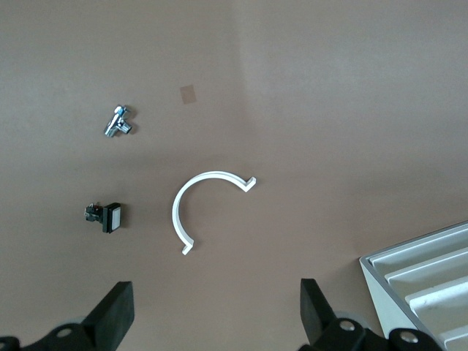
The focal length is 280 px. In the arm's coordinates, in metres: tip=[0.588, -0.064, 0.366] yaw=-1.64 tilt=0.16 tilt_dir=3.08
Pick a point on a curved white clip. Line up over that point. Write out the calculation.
Curved white clip: pixel (216, 175)
Going straight down, the gripper lands at: (230, 164)
Offset right in the picture ≈ -0.025 m
Offset up in the picture ≈ -0.019 m
Picture right, in the arm's axes = (cos(yaw), sin(yaw)) = (cos(-1.64), sin(-1.64)) = (-0.069, -0.998)
Picture up, in the arm's axes = (-sin(yaw), cos(yaw)) = (0.998, -0.069)
Move = offset right · picture right + offset up · picture up = -0.025 · (-0.069, -0.998) + (-0.019) · (0.998, -0.069) = (-0.017, 0.026) m
New position = tip + move = (0.588, -0.064) + (-0.017, 0.026) = (0.571, -0.038) m
Length of the move = √((-0.017)² + 0.026²) = 0.031 m
Lined up before the move (within 0.02 m)? 0.031 ≥ 0.02, so no
